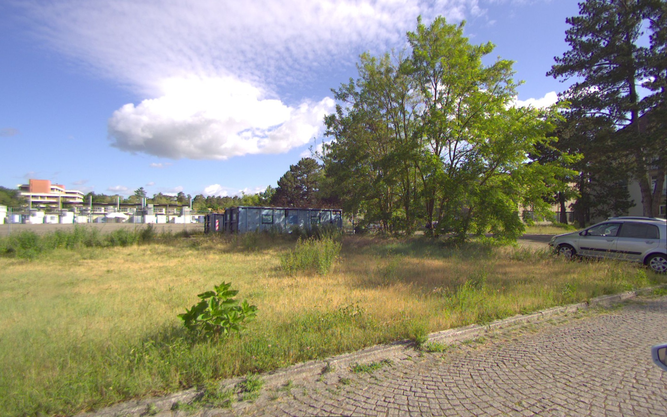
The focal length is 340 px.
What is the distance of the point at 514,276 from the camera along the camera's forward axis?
8358 mm

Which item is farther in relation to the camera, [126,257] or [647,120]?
[647,120]

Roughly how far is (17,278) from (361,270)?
7728 mm

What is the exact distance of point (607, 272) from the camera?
7386 mm

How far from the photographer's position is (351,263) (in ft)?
32.8

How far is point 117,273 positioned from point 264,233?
9256mm

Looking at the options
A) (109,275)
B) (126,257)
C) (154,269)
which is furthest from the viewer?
(126,257)

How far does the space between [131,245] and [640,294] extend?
1566 cm

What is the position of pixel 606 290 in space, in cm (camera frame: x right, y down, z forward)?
(560, 158, 708)

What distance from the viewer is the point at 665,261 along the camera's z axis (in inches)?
421

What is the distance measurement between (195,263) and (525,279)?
8.64m

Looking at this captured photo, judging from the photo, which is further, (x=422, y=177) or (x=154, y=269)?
(x=422, y=177)

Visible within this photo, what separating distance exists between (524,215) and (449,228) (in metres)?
2.83

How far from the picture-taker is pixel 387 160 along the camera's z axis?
46.6ft

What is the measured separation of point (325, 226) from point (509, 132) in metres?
9.28

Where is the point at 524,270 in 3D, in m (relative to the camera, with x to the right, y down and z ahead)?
(5.04, 1.52, 9.14)

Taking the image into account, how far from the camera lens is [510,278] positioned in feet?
25.4

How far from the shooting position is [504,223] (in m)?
11.9

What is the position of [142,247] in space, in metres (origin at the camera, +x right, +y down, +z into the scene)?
(-7.42, 1.36, 13.15)

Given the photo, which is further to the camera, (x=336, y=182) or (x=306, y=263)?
(x=336, y=182)

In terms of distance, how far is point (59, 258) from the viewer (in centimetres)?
1100

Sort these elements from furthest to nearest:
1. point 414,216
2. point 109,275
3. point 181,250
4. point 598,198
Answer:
point 598,198 > point 414,216 > point 181,250 > point 109,275

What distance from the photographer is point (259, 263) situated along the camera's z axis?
10.0m
